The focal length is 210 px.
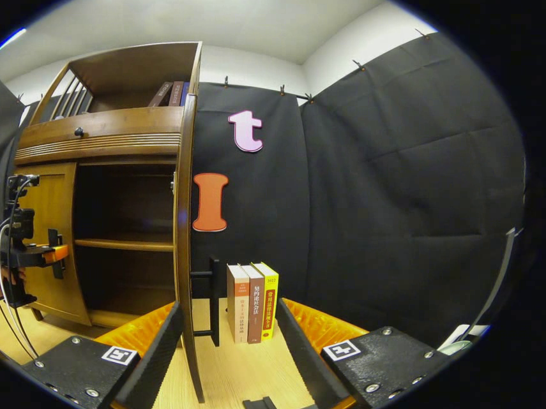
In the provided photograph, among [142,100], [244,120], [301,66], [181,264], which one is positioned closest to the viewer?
[181,264]

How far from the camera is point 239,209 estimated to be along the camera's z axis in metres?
1.018

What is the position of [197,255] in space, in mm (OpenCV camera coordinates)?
(-357, 285, 913)

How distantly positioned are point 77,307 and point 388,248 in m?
1.109

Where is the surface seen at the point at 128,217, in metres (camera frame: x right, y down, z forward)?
(-0.564, 0.057, 0.655)

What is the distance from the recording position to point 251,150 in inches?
42.29

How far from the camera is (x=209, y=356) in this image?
1.392ft

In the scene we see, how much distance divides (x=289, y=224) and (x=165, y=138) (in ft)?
2.722

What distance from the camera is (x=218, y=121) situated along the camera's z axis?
3.367ft

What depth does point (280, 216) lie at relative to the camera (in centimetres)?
109.2

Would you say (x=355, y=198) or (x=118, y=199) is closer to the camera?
(x=118, y=199)

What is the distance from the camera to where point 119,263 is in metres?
0.625

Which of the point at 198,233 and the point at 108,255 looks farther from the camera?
the point at 198,233

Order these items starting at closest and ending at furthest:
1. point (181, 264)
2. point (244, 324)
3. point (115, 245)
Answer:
1. point (181, 264)
2. point (115, 245)
3. point (244, 324)

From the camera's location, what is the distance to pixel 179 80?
71.1cm

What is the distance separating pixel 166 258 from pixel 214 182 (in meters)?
0.471

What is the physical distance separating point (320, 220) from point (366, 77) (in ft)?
3.111

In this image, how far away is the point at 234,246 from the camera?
3.254ft

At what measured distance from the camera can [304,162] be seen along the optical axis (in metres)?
1.177

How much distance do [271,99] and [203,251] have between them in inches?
44.82

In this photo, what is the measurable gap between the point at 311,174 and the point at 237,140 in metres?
0.493

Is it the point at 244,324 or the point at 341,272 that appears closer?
the point at 244,324

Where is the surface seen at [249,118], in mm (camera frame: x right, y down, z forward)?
(-115, -566, 1094)
